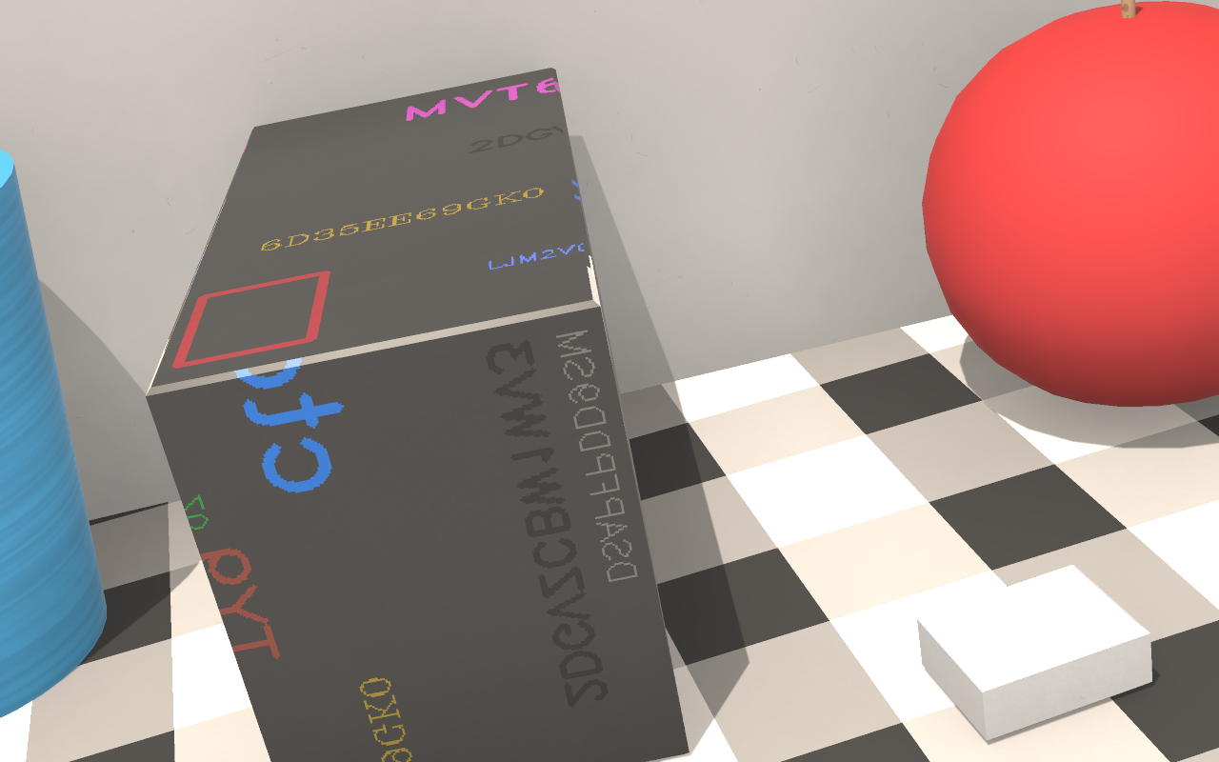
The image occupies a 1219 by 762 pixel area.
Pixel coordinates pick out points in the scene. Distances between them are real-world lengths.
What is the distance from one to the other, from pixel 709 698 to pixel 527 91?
0.406ft

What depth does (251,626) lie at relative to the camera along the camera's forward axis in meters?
0.24

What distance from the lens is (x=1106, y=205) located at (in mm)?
284

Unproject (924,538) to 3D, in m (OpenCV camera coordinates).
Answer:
(0.057, 0.029, 0.299)

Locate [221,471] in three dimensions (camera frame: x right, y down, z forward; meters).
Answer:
(-0.054, 0.013, 0.228)

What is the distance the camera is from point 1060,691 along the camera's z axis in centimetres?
24.6

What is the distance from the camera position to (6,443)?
0.935 feet

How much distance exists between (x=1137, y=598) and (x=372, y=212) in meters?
0.14

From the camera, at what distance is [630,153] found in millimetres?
349

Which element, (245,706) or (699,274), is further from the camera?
(699,274)

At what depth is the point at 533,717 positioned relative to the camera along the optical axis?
0.25m

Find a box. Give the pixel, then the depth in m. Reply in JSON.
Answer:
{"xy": [418, 443], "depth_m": 0.229}

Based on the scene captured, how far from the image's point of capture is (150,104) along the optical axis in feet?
1.08

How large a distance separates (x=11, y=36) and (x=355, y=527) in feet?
0.48

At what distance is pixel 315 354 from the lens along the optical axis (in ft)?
0.73

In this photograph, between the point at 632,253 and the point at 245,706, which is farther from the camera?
the point at 632,253

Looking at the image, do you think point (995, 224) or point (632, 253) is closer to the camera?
point (995, 224)

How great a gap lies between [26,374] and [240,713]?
2.78 inches
